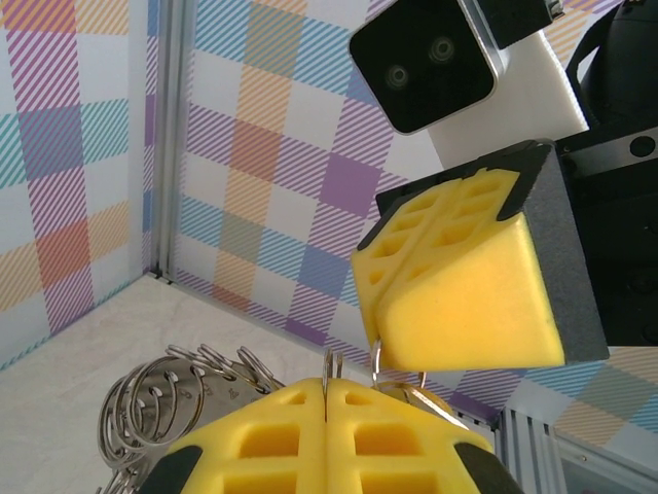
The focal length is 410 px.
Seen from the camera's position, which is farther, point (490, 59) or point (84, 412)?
point (84, 412)

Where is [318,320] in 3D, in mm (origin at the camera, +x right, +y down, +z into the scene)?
(-10, 143, 805)

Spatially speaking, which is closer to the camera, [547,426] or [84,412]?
[84,412]

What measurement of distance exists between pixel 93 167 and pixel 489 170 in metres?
0.64

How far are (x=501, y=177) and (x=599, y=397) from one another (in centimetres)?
75.1

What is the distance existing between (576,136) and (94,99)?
61.7cm

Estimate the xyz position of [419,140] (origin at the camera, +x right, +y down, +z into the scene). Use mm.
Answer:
(144, -160, 599)

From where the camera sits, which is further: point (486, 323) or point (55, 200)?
point (55, 200)

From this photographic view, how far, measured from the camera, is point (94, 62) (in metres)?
0.54

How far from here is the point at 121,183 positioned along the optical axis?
0.68 meters

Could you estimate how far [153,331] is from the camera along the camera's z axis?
0.69 m

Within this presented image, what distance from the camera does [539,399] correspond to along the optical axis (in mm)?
709

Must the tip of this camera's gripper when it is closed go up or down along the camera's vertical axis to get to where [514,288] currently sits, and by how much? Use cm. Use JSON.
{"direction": "up", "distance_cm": 2.7}

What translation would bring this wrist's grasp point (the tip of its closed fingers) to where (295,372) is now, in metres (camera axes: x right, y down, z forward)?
(-0.048, 0.175, 0.595)

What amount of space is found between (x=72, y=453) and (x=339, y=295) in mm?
465

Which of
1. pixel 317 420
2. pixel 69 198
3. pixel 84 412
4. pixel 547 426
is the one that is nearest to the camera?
pixel 317 420

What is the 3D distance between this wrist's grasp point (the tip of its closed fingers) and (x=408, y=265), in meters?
0.04

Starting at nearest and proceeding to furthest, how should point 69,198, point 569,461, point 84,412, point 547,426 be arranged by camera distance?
point 84,412 → point 69,198 → point 569,461 → point 547,426

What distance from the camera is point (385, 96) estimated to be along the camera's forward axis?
14.7 cm

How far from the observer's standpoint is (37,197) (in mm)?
536

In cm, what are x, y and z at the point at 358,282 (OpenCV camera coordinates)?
(0.9, 0.8, 10.1)

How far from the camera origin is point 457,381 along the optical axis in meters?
0.75

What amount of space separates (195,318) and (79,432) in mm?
261

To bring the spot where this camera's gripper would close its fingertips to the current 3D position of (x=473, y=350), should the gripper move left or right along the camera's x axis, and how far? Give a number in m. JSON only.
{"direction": "right", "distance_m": 0.031}

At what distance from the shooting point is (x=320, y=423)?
0.07 metres

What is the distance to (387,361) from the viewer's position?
8.7cm

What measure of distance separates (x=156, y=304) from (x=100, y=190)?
0.23 meters
